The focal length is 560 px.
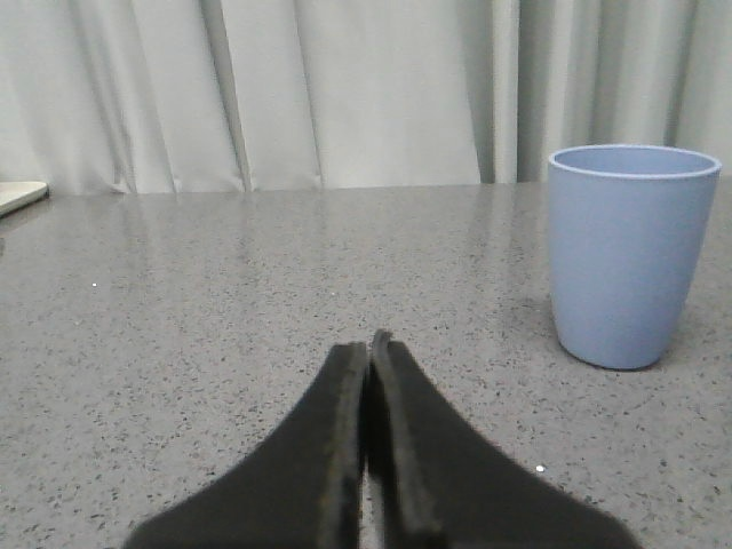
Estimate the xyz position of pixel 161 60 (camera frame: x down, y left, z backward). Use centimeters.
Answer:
(-21.3, 23.1, -63.6)

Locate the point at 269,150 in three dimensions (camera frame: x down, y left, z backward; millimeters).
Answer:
(-118, 117, -672)

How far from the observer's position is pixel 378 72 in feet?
2.132

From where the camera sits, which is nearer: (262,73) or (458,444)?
(458,444)

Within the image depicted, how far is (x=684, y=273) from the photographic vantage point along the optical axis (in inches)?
10.74

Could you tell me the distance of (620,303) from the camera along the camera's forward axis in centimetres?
27.8

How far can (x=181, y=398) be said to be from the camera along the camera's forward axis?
285 millimetres

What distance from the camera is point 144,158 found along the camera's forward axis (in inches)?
27.14

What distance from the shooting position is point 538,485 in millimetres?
68

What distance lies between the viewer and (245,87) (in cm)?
64.1

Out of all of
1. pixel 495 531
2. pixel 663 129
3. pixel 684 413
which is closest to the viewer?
pixel 495 531

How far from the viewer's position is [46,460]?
0.245 meters

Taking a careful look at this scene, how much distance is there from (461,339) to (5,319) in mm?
303

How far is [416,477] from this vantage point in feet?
0.223

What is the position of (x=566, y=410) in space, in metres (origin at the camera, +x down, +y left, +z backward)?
(0.076, -0.094, -0.265)

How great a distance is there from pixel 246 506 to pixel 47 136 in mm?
742

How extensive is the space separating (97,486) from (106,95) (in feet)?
1.842

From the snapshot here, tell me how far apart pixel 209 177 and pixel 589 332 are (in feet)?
1.702

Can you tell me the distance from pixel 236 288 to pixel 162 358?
98 mm

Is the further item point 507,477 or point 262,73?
point 262,73

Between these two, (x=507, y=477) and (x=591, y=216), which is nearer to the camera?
(x=507, y=477)

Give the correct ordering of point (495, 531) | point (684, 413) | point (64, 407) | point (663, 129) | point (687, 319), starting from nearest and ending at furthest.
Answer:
point (495, 531), point (684, 413), point (64, 407), point (687, 319), point (663, 129)

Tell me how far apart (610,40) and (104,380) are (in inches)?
25.32
